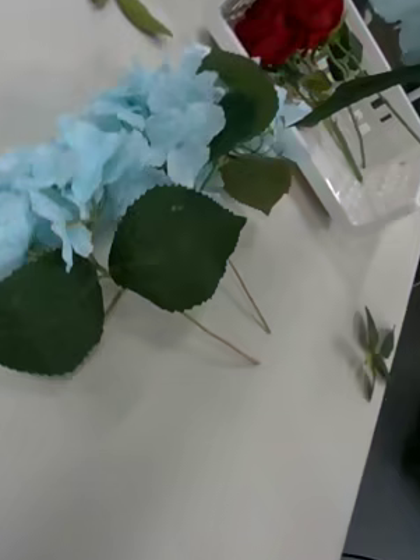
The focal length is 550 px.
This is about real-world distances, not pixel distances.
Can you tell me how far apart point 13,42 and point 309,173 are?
390 millimetres

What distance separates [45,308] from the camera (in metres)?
0.339

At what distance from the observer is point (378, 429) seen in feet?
6.972

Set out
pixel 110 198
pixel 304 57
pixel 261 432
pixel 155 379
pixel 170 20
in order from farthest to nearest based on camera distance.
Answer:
pixel 304 57 → pixel 170 20 → pixel 261 432 → pixel 155 379 → pixel 110 198

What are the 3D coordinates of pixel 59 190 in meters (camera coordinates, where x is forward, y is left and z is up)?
(0.351, 0.096, 0.058)

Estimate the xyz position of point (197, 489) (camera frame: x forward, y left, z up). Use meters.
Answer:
(0.436, 0.010, -0.166)

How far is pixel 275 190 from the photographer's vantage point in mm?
566

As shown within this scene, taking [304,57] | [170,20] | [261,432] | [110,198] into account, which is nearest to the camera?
[110,198]

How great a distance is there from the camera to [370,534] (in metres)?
1.869

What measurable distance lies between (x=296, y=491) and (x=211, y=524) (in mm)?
118

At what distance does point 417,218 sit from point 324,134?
0.335 meters

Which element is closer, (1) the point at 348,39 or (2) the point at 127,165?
(2) the point at 127,165

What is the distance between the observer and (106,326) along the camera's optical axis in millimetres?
424

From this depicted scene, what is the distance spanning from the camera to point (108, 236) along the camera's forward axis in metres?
0.395

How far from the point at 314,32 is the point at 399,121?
225 mm

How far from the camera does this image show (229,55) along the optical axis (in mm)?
432

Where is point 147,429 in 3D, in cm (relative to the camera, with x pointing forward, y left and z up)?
(42.0, 4.7, -11.4)

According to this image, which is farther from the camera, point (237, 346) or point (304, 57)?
point (304, 57)

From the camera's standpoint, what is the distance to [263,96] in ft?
1.363

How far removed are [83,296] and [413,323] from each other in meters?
2.557

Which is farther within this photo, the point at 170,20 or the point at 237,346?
the point at 170,20

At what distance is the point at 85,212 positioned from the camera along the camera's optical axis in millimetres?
352

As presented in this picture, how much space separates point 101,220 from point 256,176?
22.6 centimetres
